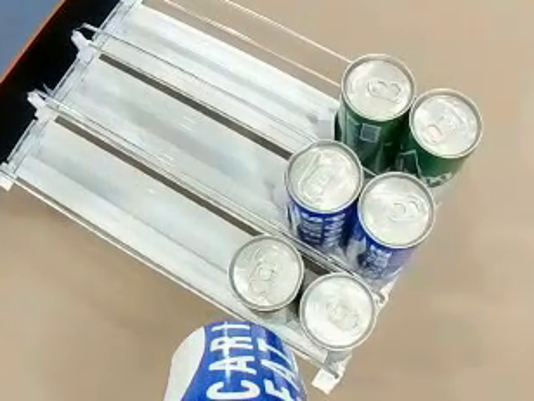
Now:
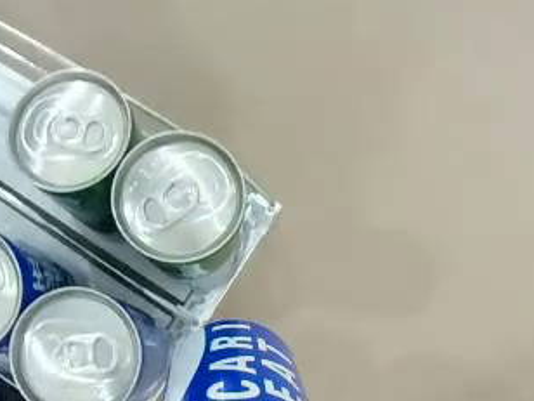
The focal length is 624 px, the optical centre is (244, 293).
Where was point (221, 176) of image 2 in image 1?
[465, 113]
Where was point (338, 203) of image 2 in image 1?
[501, 154]
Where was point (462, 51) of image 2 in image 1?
out of view
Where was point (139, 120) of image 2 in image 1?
hidden
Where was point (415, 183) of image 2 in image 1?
out of view
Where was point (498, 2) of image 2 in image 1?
out of view
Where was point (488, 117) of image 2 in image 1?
out of view
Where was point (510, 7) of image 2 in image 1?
out of view
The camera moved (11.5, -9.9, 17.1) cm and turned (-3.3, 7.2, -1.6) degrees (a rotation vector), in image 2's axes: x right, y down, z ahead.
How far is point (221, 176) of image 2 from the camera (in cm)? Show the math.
Match in image 1: (465, 113)
Lens distortion: too large to triangulate
Depth by eye ≈ 24.0 cm
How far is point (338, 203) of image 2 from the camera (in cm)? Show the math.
Match in image 1: (501, 154)
Lens distortion: too large to triangulate
Depth by eye ≈ 38.4 cm
